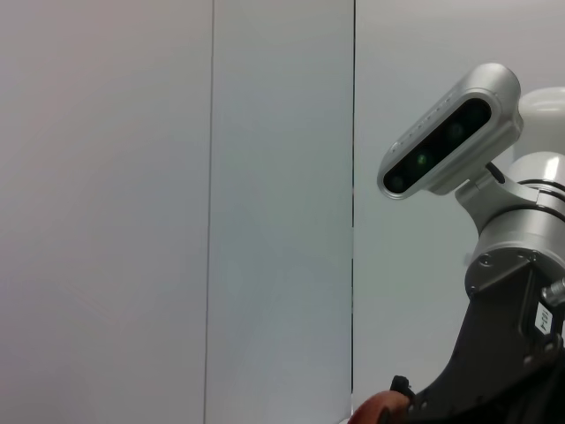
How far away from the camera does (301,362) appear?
800 millimetres

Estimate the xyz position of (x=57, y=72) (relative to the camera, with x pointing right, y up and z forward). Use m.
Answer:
(-0.189, 0.122, 0.470)

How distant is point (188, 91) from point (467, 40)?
0.500 m

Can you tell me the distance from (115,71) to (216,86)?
6.03 inches

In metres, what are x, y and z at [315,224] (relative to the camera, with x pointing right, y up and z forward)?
(0.061, -0.017, 0.841)

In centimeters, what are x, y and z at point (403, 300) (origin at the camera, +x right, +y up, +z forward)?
(21.2, -14.5, 90.1)

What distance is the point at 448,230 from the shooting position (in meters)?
0.870

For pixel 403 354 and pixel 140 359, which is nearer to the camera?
pixel 140 359

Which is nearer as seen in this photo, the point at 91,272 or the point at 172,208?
the point at 91,272

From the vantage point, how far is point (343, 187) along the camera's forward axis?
36.36 inches

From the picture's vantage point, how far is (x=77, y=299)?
0.480 metres

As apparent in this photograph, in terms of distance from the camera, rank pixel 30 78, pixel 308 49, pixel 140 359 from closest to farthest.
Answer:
1. pixel 30 78
2. pixel 140 359
3. pixel 308 49

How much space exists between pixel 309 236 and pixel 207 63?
0.313 metres

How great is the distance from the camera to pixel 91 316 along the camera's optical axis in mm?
493

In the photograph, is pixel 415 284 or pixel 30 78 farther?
pixel 415 284

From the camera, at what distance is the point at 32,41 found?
1.478 ft

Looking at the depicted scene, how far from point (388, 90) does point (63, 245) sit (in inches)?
25.17

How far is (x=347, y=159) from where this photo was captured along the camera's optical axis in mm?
934

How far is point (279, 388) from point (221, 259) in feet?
0.735

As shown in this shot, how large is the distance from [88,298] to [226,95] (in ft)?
0.988

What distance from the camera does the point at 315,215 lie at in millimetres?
841

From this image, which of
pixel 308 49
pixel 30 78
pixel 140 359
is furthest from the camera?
pixel 308 49

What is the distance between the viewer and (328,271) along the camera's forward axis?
875 millimetres
